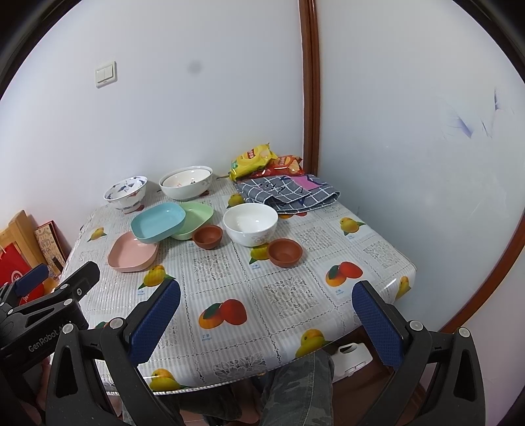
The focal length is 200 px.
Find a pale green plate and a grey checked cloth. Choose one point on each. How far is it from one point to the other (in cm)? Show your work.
Pale green plate: at (197, 212), depth ≈ 56.9 cm
Grey checked cloth: at (296, 194), depth ≈ 59.7 cm
Offset in the image plane ≈ 29.5 cm
Depth offset = 59.7 - 56.9 = 2.8 cm
Total distance = sqrt(offset in the image plane^2 + depth offset^2) = sqrt(29.5^2 + 2.8^2) = 29.6 cm
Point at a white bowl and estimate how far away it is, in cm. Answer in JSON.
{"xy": [250, 223], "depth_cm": 49.4}
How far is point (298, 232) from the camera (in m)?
0.498
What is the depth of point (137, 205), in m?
0.617
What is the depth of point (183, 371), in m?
0.225
